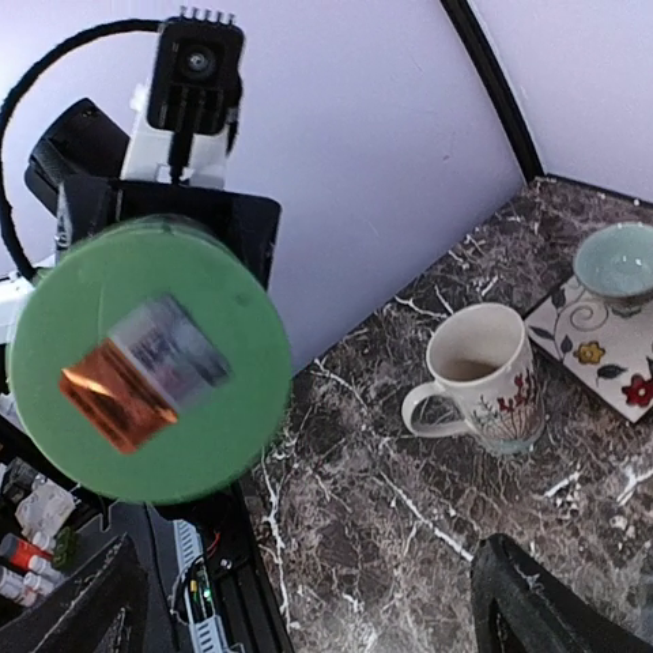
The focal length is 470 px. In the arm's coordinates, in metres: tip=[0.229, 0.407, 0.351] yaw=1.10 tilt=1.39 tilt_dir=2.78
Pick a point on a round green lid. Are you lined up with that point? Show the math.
Round green lid: pixel (138, 264)
Where the gripper would land, going straight down: (310, 564)
Offset right in the picture ~ 0.013 m, after correcting for the viewing angle (in raw pixels, the point is left of the landing spot)
Offset up in the picture ~ 0.014 m
Picture right, in the arm's axes = (cos(yaw), sin(yaw)) = (cos(1.10), sin(1.10)) = (0.454, 0.891)
Picture up, in the arm's axes = (-sin(yaw), cos(yaw)) = (-0.891, 0.454)
Move = offset right * picture right + offset up * picture up = 0.013 * (0.454, 0.891) + 0.014 * (-0.891, 0.454) = (-0.007, 0.018) m
New position = tip + move = (0.229, 0.407) + (-0.007, 0.018) = (0.222, 0.425) m
Length of the move = sqrt((-0.007)**2 + 0.018**2) = 0.019 m
Lined up (within 0.02 m)? 0.019 < 0.02, so yes
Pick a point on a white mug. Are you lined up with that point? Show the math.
White mug: pixel (479, 354)
Where the gripper would land, going straight down: (310, 564)
Offset right in the picture ~ 0.043 m
Offset up in the picture ~ 0.279 m
Picture right, in the arm's axes = (cos(yaw), sin(yaw)) = (cos(1.10), sin(1.10)) = (0.454, 0.891)
Picture up, in the arm's axes = (-sin(yaw), cos(yaw)) = (-0.891, 0.454)
Move = offset right * picture right + offset up * picture up = 0.043 * (0.454, 0.891) + 0.279 * (-0.891, 0.454) = (-0.229, 0.165) m
New position = tip + move = (0.229, 0.407) + (-0.229, 0.165) = (0.000, 0.572) m
Length of the move = sqrt((-0.229)**2 + 0.165**2) = 0.282 m
Lined up (within 0.02 m)? 0.282 >= 0.02, so no
